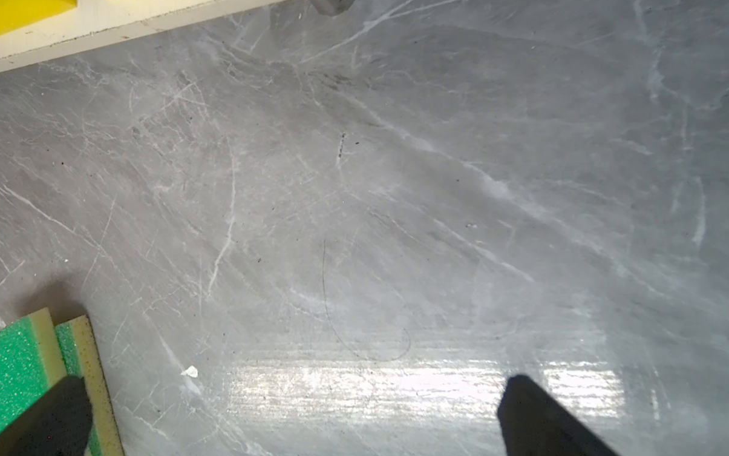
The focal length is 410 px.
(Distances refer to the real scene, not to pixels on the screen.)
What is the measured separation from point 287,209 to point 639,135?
17.6cm

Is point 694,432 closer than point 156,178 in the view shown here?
Yes

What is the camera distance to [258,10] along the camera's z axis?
0.746 feet

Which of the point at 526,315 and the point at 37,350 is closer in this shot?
the point at 526,315

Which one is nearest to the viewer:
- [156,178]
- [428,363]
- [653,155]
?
[653,155]

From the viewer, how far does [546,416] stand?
0.091 metres

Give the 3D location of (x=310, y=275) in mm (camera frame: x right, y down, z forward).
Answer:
(-33, 25, 243)

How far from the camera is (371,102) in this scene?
0.222 metres

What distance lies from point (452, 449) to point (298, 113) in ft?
0.612

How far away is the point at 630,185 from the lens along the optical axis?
0.204 metres

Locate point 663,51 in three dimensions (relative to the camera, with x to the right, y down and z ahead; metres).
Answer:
(0.130, -0.075, 0.194)

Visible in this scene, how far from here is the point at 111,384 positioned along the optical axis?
0.286 metres

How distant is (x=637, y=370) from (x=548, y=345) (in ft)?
0.115

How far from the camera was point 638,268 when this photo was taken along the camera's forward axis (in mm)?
209

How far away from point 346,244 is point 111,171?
0.178 meters

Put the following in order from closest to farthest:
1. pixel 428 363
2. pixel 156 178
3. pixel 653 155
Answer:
pixel 653 155 < pixel 428 363 < pixel 156 178

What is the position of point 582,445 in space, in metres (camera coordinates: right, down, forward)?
(0.036, 0.034, 0.083)

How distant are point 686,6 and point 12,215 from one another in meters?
0.442

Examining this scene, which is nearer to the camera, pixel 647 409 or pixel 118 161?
pixel 647 409

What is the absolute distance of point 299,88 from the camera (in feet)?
0.751

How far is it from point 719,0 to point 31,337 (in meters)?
0.407

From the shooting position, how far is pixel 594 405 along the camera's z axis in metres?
0.221

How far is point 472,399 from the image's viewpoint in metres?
0.233
